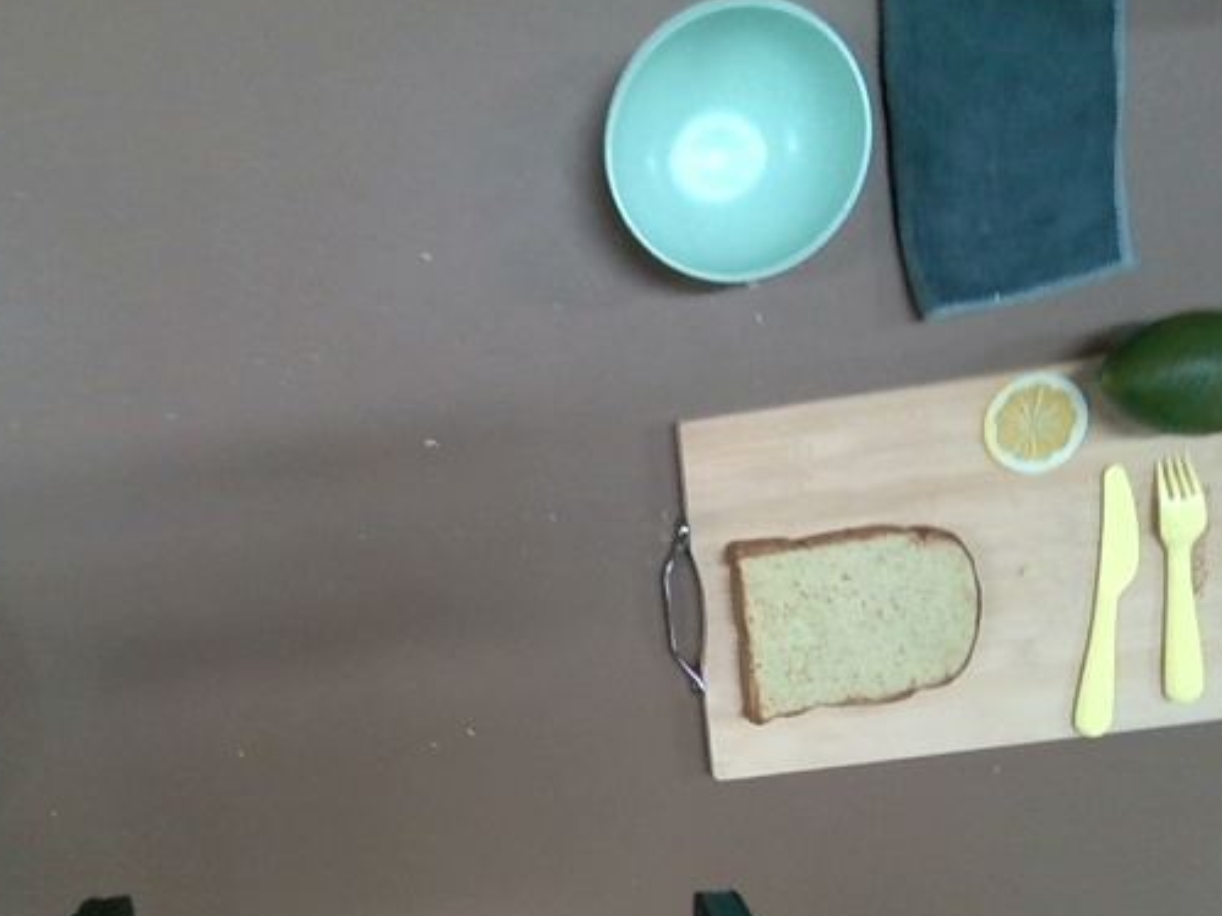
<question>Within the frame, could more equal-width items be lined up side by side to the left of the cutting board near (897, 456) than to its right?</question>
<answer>yes</answer>
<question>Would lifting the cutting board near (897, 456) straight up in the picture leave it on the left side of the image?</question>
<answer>no</answer>
